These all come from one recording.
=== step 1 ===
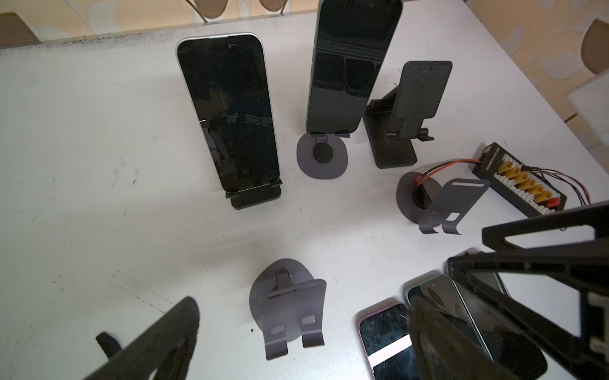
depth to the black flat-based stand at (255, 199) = 12 inches
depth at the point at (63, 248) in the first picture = 10 inches
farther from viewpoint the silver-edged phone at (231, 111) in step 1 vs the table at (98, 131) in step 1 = the table
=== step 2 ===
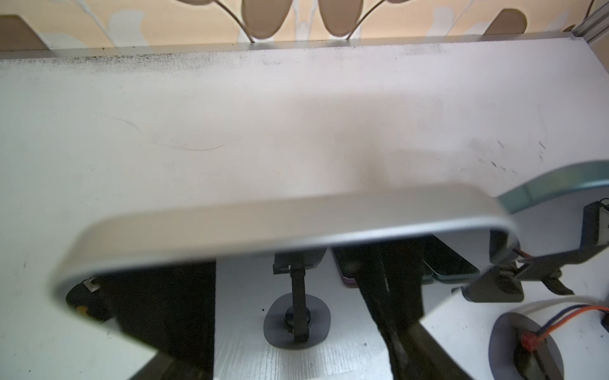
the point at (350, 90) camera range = 12 inches
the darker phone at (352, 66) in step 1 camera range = 8 inches
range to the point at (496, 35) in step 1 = 22 inches
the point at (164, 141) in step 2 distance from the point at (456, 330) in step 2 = 15 inches
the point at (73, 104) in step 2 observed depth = 10 inches
